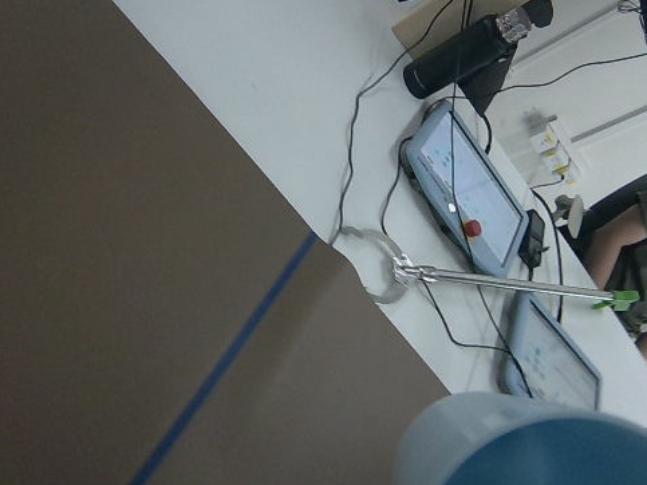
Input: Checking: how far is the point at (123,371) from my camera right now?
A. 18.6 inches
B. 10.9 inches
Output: A.
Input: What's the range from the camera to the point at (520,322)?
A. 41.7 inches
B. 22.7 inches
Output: A.
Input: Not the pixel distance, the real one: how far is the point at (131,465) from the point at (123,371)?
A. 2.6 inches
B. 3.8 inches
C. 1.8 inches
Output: A.
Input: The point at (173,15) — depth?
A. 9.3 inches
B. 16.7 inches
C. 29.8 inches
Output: C.
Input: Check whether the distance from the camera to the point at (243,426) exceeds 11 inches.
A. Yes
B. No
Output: A.
